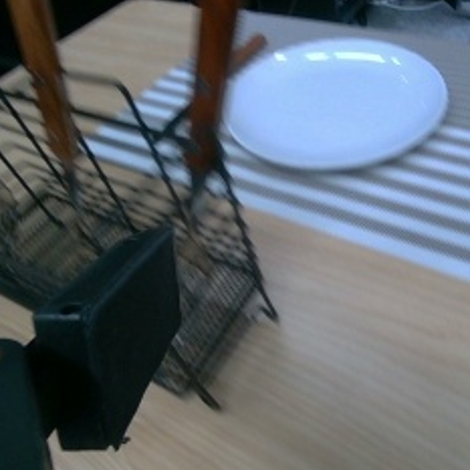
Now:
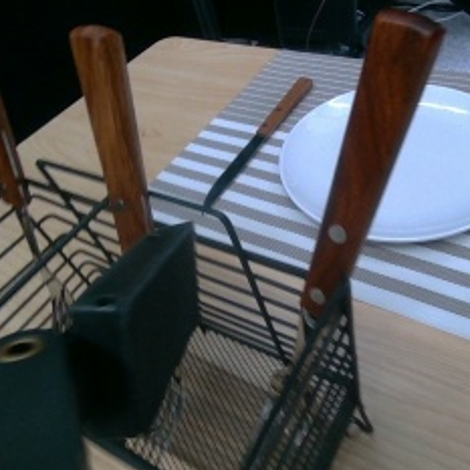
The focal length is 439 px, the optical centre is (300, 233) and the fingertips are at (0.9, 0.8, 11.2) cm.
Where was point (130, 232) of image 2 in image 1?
[48, 104]
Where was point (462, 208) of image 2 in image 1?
[381, 143]
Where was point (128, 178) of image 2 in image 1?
[45, 56]
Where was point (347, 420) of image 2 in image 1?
[250, 306]
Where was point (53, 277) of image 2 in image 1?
out of view
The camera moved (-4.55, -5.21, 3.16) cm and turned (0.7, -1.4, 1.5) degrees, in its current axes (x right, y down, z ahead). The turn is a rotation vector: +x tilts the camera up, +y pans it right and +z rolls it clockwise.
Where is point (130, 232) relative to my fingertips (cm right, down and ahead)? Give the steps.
In image 1: (48, 104)
Lens distortion: small
Corrected for the turn = (48, 104) rotated by (-0.7, 1.4, -1.5) degrees = (60, 118)
Parallax in y = 118 - 232 = -114 px
Pixels from centre = 118 - 233 = -115 px
Depth = (focal length * move down - pixels from centre * move ahead) / parallax = (439 * (-5.21) - (-115) * 3.16) / (-114) = (-2287.19 - (-363.4)) / (-114) = -1923.79 / (-114) = 16.9 cm
Right of the camera = (x - centre x) * depth / focal length = (130 - 300) * 16.9 / 439 = -6.5 cm
Down from the camera = (y - centre y) * depth / focal length = (232 - 233) * 16.9 / 439 = 0.0 cm
Offset = (right, down, depth) - fingertips = (-6.5, 0.0, 16.9) - (0.9, 0.8, 11.2) = (-7.4, -0.8, 5.7) cm
Between the fingers? no
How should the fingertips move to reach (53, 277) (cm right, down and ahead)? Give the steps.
In image 1: out of view, so can't triangulate
Depth by eye ~ 25.3 cm
Right of the camera ~ -14.4 cm
Down from the camera ~ 2.6 cm
Offset = (right, down, depth) - fingertips = (-14.4, 2.6, 25.3) - (0.9, 0.8, 11.2) = (-15.3, 1.8, 14.1) cm
Between the fingers? no
